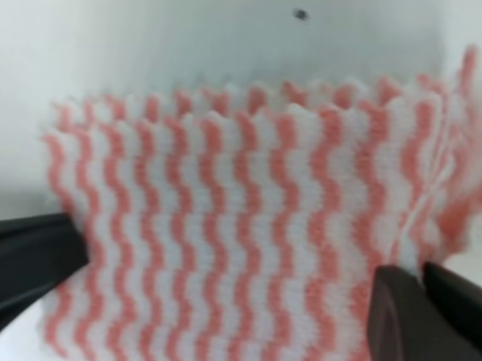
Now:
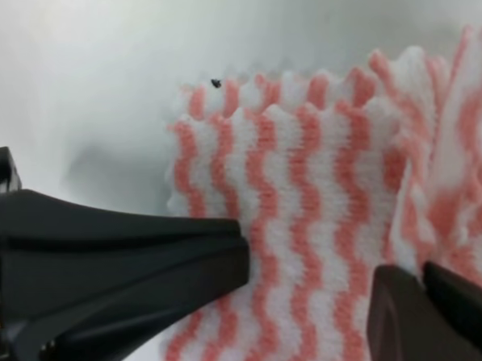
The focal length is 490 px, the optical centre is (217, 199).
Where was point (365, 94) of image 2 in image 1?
[185, 109]
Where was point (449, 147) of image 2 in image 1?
[238, 143]
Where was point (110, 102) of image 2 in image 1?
[1, 135]
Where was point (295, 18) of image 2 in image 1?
[131, 53]
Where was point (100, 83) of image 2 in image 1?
out of view
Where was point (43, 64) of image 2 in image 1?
out of view
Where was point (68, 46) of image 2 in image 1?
out of view
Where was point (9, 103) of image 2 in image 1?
out of view
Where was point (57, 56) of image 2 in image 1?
out of view
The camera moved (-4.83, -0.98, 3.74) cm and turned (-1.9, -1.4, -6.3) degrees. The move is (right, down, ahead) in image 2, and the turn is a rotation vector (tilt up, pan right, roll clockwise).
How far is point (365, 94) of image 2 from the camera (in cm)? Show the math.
Match in image 1: (185, 109)
Lens distortion: small
Without the rotation = (185, 109) rotated by (1.9, 1.4, 6.3) degrees = (208, 90)
Parallax in x = 208 - 365 = -157 px
Pixels from centre = 208 - 217 = -9 px
Depth = (focal length * move right - pixels from centre * move ahead) / parallax = (490 * (-4.83) - (-9) * 3.74) / (-157) = (-2366.7 - (-33.66)) / (-157) = -2333.04 / (-157) = 14.9 cm
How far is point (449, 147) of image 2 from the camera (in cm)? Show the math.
Match in image 1: (238, 143)
Lens distortion: small
Without the rotation = (238, 143) rotated by (1.9, 1.4, 6.3) degrees = (257, 130)
Parallax in x = 257 - 449 = -192 px
Pixels from centre = 257 - 217 = 40 px
Depth = (focal length * move right - pixels from centre * move ahead) / parallax = (490 * (-4.83) - 40 * 3.74) / (-192) = (-2366.7 - 149.6) / (-192) = -2516.3 / (-192) = 13.1 cm
